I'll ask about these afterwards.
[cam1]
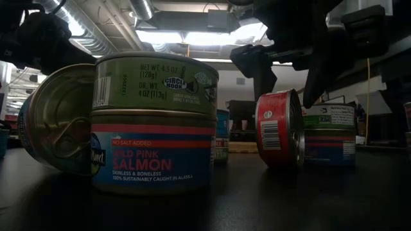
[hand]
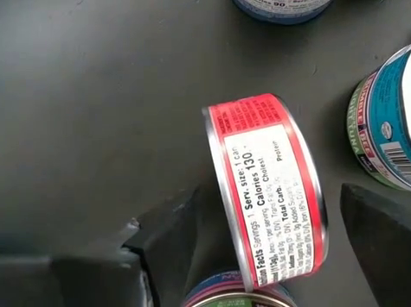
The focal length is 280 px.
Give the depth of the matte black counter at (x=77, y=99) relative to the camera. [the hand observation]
approx. 18.3 cm
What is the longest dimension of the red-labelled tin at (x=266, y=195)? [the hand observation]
approx. 7.1 cm
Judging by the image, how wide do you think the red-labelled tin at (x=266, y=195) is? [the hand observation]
approx. 3.3 cm
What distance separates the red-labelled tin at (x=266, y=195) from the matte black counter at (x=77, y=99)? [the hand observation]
approx. 15.2 cm
